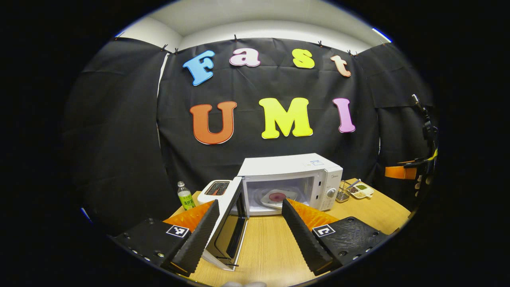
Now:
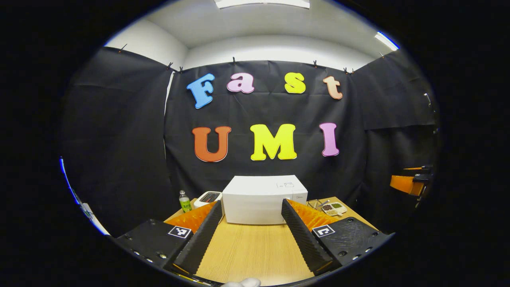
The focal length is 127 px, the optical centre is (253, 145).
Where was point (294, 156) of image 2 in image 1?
[310, 132]
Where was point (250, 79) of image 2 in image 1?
[255, 54]
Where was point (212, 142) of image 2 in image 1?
[215, 120]
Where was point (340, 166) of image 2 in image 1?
[355, 145]
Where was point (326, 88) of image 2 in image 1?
[334, 65]
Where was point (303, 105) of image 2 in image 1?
[314, 80]
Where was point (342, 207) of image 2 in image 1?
[367, 188]
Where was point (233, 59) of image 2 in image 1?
[235, 36]
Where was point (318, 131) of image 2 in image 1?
[332, 106]
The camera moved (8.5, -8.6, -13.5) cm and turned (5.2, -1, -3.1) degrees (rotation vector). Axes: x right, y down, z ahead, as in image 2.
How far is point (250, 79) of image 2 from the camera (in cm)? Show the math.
In image 1: (255, 54)
Lens distortion: too large to triangulate
Estimated depth: about 90.5 cm
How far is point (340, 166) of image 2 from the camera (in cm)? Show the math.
In image 1: (355, 145)
Lens distortion: too large to triangulate
Estimated depth: about 87.0 cm
